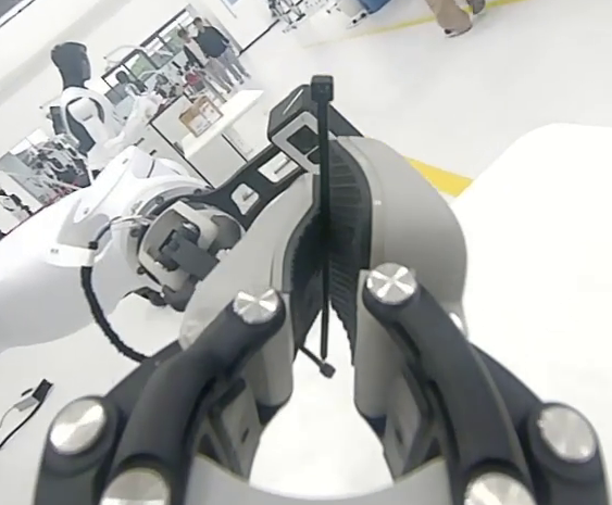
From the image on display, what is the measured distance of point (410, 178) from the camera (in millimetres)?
109

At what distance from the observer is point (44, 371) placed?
147.27 inches

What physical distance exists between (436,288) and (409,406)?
0.088ft

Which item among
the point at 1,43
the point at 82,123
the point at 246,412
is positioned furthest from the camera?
the point at 1,43

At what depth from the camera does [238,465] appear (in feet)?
0.305

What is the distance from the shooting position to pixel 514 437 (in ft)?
0.235

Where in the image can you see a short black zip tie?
(325, 217)

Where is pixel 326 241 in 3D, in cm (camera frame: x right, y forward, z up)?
(0.5, 12.0, 0.4)

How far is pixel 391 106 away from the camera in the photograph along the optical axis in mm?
2920

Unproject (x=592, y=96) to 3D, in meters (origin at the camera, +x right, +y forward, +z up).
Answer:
(1.100, 1.723, 0.604)

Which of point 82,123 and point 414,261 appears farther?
point 82,123

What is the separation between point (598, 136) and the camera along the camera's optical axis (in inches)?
21.87

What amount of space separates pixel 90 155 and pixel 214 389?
2.847 metres

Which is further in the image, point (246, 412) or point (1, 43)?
point (1, 43)

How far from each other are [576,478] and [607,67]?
2.209 m

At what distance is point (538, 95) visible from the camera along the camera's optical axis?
1.960m

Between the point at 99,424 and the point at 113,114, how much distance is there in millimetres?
2864

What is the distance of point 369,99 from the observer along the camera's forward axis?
3.281m
